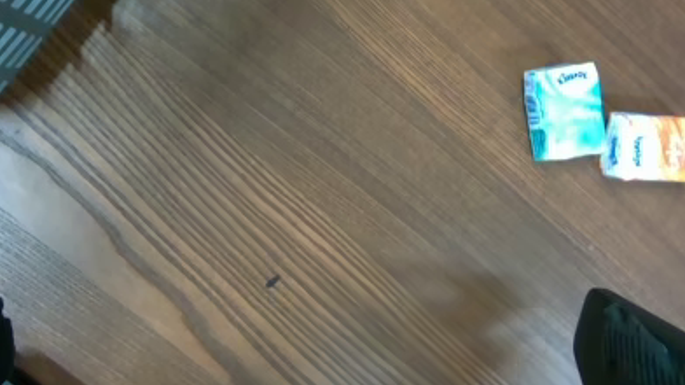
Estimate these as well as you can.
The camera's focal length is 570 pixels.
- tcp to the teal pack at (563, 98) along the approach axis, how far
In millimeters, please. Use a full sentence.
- The fingertips would draw even with the teal pack at (563, 98) after a forward move of 331 millimeters.
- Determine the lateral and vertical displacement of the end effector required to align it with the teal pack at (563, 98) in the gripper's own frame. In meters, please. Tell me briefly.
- You'd move 0.208 meters to the right and 0.105 meters down.
